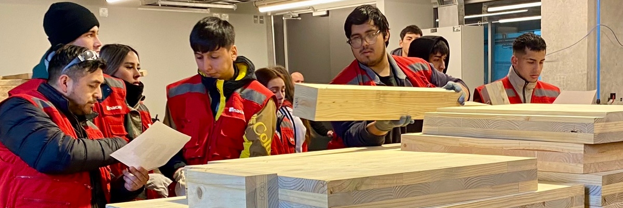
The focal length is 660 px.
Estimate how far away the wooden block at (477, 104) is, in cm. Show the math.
Opposite edges: (463, 105), (490, 105)
Physical size ≈ 11.7 cm
Size in the image = 490 - 463 = 27 px
Distance = focal length · physical size / size in the image = 660 · 11.7 / 27 = 286.0 cm
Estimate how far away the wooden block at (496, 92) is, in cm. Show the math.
Opposite edges: (485, 102), (510, 102)
Physical size ≈ 12.1 cm
Size in the image = 510 - 485 = 25 px
Distance = focal length · physical size / size in the image = 660 · 12.1 / 25 = 319.4 cm
